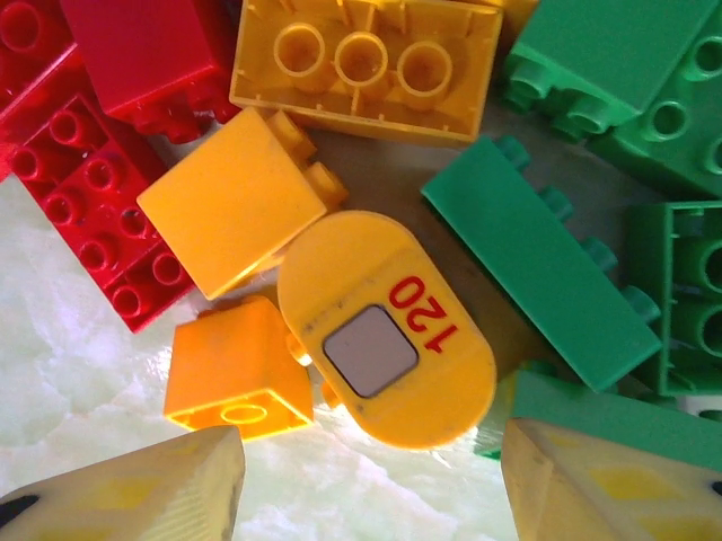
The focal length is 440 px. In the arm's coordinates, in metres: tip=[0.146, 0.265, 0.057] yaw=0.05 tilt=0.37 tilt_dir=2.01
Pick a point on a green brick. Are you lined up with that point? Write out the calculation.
Green brick: at (668, 433)
Spot straight below the gripper: (380, 413)
Gap right in the picture ≈ 0.069 m
Gap up in the picture ≈ -0.005 m
Picture right, in the arm's axes = (cos(yaw), sin(yaw)) = (cos(0.05), sin(0.05)) = (0.999, 0.050)
Picture up, in the arm's axes = (-sin(yaw), cos(yaw)) = (-0.050, 0.999)
Move = gap right × picture right + gap up × picture up = 0.069 × (0.999, 0.050) + (-0.005) × (-0.050, 0.999) = (0.069, -0.002) m
Goal = tip + move = (0.146, 0.265) + (0.069, -0.002) = (0.215, 0.263) m
Length of the move = √(0.069² + (-0.002)²) = 0.069 m
Lined up (within 0.02 m)? 0.069 ≥ 0.02, so no
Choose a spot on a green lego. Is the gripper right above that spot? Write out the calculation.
Green lego: at (592, 324)
Spot straight below the gripper: (380, 413)
Gap right in the picture ≈ 0.050 m
Gap up in the picture ≈ 0.022 m
Picture right, in the arm's axes = (cos(yaw), sin(yaw)) = (cos(0.05), sin(0.05)) = (0.999, 0.050)
Picture up, in the arm's axes = (-sin(yaw), cos(yaw)) = (-0.050, 0.999)
Move = gap right × picture right + gap up × picture up = 0.050 × (0.999, 0.050) + 0.022 × (-0.050, 0.999) = (0.049, 0.024) m
Goal = tip + move = (0.146, 0.265) + (0.049, 0.024) = (0.195, 0.289) m
Length of the move = √(0.049² + 0.024²) = 0.055 m
Lined up (within 0.02 m)? 0.055 ≥ 0.02, so no
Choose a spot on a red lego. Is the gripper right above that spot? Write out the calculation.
Red lego: at (159, 55)
Spot straight below the gripper: (380, 413)
Gap right in the picture ≈ -0.052 m
Gap up in the picture ≈ 0.088 m
Picture right, in the arm's axes = (cos(yaw), sin(yaw)) = (cos(0.05), sin(0.05)) = (0.999, 0.050)
Picture up, in the arm's axes = (-sin(yaw), cos(yaw)) = (-0.050, 0.999)
Move = gap right × picture right + gap up × picture up = -0.052 × (0.999, 0.050) + 0.088 × (-0.050, 0.999) = (-0.056, 0.085) m
Goal = tip + move = (0.146, 0.265) + (-0.056, 0.085) = (0.090, 0.350) m
Length of the move = √((-0.056)² + 0.085²) = 0.102 m
Lined up (within 0.02 m)? 0.102 ≥ 0.02, so no
